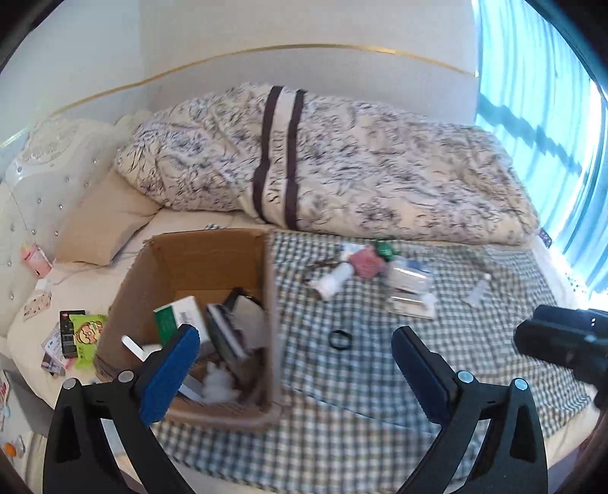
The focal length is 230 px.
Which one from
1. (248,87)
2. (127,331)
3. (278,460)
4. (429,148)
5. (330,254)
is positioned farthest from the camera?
(248,87)

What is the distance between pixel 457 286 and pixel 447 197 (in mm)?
277

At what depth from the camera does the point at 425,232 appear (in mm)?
539

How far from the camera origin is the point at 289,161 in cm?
72.1

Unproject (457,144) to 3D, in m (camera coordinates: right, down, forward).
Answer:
(0.587, -0.417, 0.618)

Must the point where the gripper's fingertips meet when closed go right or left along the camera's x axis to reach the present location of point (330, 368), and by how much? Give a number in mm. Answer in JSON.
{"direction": "right", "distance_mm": 58}

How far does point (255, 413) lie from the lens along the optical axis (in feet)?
0.617

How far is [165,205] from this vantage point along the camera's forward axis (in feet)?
2.374

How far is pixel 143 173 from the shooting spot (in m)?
0.634

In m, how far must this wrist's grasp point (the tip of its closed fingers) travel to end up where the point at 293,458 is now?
0.262

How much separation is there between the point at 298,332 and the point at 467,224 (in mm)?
531

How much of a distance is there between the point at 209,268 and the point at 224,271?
0.029 meters

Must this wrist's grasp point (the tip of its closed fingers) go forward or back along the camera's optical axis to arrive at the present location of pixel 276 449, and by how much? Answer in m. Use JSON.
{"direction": "forward", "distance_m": 0.118}

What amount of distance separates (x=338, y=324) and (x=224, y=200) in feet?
1.480

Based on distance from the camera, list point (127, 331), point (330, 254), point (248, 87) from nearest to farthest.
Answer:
point (127, 331)
point (330, 254)
point (248, 87)

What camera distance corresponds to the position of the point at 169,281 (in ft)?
1.383

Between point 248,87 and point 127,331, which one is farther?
point 248,87

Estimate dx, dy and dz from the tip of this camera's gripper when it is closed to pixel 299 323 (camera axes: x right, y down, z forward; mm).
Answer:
(8, 80, 283)

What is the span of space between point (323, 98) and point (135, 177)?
0.759 m

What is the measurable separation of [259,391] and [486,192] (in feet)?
2.694

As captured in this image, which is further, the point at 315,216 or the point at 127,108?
the point at 127,108

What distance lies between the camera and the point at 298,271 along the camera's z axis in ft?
1.667

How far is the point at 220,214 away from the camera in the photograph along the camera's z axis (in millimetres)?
708

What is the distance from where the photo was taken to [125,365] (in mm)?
247

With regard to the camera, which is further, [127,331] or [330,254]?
[330,254]

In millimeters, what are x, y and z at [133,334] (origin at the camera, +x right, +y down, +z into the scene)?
(-251, 115, 286)

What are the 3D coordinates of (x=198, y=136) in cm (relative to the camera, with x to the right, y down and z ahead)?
(-34.0, -43.6, 69.2)
